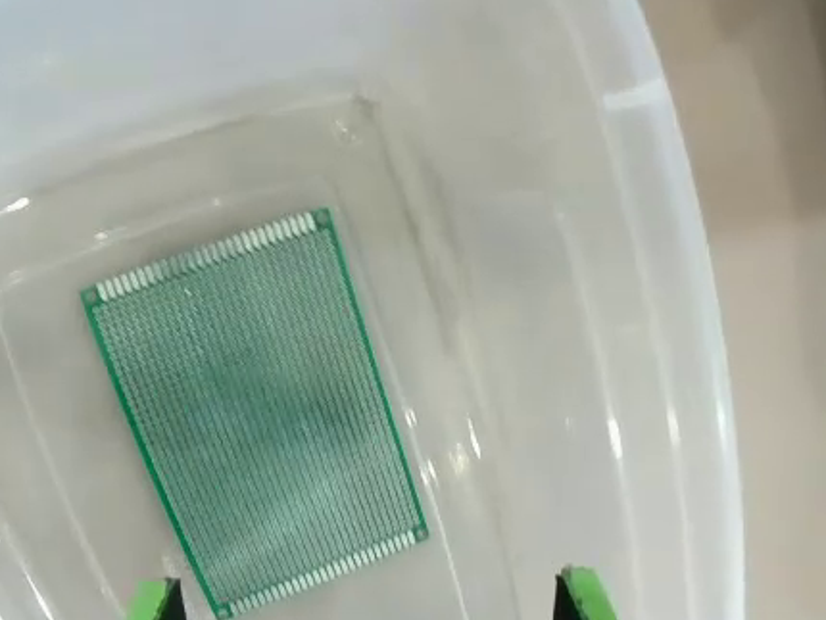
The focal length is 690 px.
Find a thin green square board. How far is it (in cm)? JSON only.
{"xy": [235, 338], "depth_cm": 20.8}
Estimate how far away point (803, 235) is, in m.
0.27
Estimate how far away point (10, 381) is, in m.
0.19
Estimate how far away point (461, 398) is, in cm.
23.6
